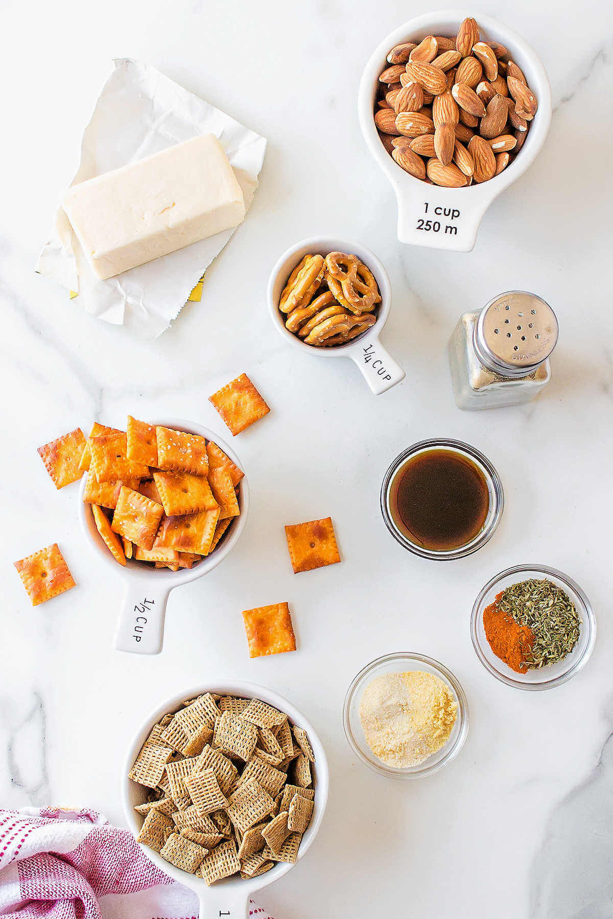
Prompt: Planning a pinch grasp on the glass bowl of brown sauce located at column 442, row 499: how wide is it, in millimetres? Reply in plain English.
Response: The width across the glass bowl of brown sauce located at column 442, row 499 works out to 63 mm.

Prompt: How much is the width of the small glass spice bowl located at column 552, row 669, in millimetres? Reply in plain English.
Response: The small glass spice bowl located at column 552, row 669 has a width of 63 mm.

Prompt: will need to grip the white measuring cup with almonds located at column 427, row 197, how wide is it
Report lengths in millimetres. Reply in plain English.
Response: Side to side, the width of the white measuring cup with almonds located at column 427, row 197 is about 84 mm.

